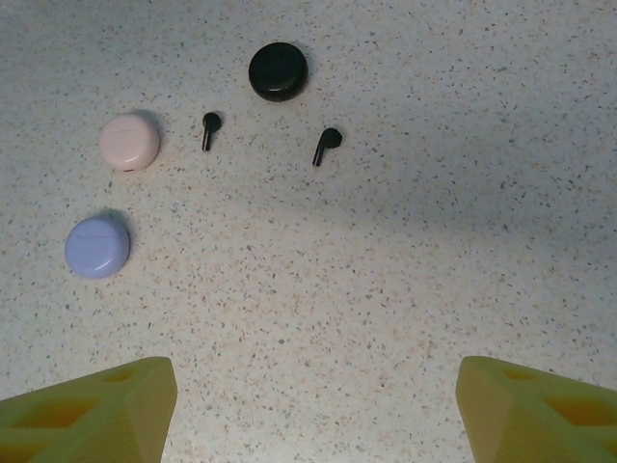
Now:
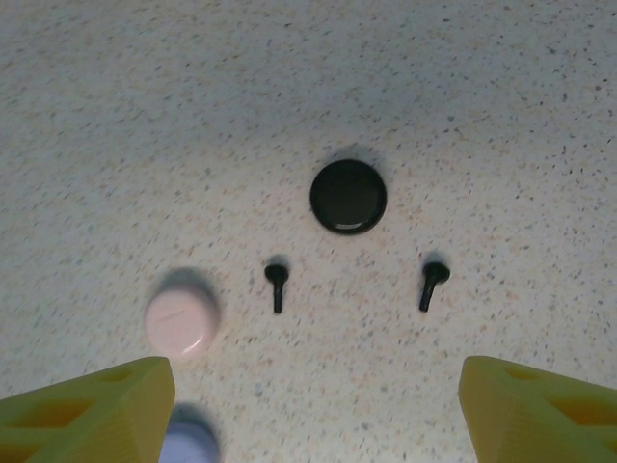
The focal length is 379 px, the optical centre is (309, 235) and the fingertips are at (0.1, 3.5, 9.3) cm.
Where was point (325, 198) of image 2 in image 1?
[258, 66]
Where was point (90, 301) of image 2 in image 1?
[65, 124]
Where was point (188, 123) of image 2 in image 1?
[177, 9]
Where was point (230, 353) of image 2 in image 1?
[161, 177]
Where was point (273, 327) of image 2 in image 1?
[199, 163]
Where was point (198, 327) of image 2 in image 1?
[139, 144]
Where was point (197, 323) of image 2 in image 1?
[139, 141]
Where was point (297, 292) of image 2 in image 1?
[224, 140]
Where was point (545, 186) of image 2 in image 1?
[431, 92]
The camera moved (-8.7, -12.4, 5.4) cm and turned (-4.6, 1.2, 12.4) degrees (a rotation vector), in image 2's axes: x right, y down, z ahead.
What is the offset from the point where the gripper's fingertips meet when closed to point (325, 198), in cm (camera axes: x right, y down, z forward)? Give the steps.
Match in image 1: (258, 66)
Lens distortion: small
With the camera's turn undone = (258, 66) rotated by (4.6, -1.2, -12.4) degrees = (208, 44)
Parallax in y = 44 − 198 = -154 px
Pixels from centre = 44 − 235 = -191 px
Depth = (focal length × move down − pixels from centre × move ahead) ÷ parallax = (379 × (-12.4) − (-191) × 5.4) ÷ (-154) = (-4699.6 − (-1031.4)) ÷ (-154) = -3668.2 ÷ (-154) = 23.8 cm
Right of the camera = (x − centre x) × depth ÷ focal length = (325 − 309) × 23.8 ÷ 379 = 1.0 cm
Down from the camera = (y − centre y) × depth ÷ focal length = (198 − 235) × 23.8 ÷ 379 = -2.3 cm
Offset = (right, down, depth) − fingertips = (1.0, -2.3, 23.8) − (0.1, 3.5, 9.3) = (0.9, -5.8, 14.5) cm
Between the fingers? no
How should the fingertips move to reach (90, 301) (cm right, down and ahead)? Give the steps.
Match in image 1: (65, 124)
Lens distortion: small
With the camera's turn undone = (65, 124) rotated by (4.6, -1.2, -12.4) degrees = (26, 147)
Parallax in y = 147 − 301 = -154 px
Pixels from centre = 147 − 235 = -88 px
Depth = (focal length × move down − pixels from centre × move ahead) ÷ parallax = (379 × (-12.4) − (-88) × 5.4) ÷ (-154) = (-4699.6 − (-475.2)) ÷ (-154) = -4224.4 ÷ (-154) = 27.4 cm
Right of the camera ≈ -16.1 cm
Down from the camera ≈ 4.8 cm
Offset = (right, down, depth) − fingertips = (-16.1, 4.8, 27.4) − (0.1, 3.5, 9.3) = (-16.2, 1.3, 18.1) cm
Between the fingers? no
